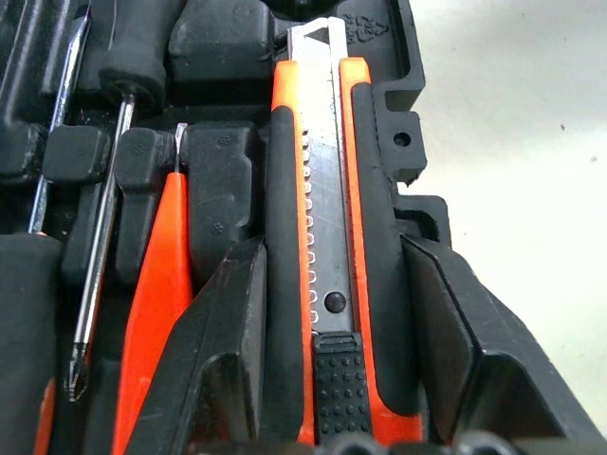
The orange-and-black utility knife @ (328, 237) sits 0.101 m from the camera.
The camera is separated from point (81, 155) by 0.102 m.
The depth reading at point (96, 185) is 0.104 m.
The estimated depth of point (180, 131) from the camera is 0.109 m.
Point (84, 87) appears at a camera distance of 0.117 m.
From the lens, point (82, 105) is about 0.120 m away.
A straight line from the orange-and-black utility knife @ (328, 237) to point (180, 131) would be 0.054 m long.
